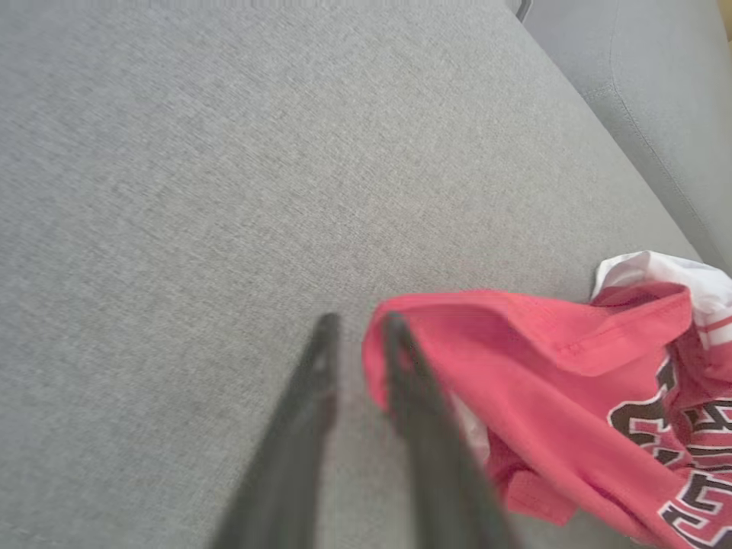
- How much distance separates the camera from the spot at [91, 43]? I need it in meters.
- Approx. 0.153 m
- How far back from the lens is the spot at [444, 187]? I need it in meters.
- Approx. 0.223 m
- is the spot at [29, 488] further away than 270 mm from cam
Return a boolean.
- False
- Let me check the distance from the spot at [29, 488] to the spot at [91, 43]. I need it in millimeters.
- Approx. 174 mm
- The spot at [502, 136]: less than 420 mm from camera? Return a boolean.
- True
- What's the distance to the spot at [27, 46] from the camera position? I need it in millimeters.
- Approx. 144 mm
